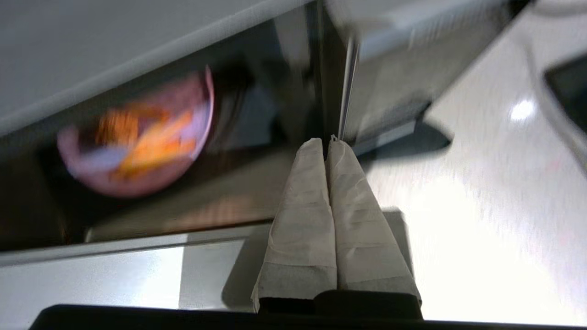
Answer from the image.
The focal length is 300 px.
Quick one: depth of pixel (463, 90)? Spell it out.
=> thirty-seven centimetres
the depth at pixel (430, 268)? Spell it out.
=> thirty-six centimetres
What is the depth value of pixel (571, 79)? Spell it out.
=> thirty-six centimetres
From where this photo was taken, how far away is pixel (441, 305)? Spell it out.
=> thirty-five centimetres
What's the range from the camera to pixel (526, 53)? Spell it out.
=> thirty-seven centimetres
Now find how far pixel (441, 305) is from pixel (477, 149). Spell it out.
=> twenty centimetres
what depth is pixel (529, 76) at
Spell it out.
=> thirty-six centimetres
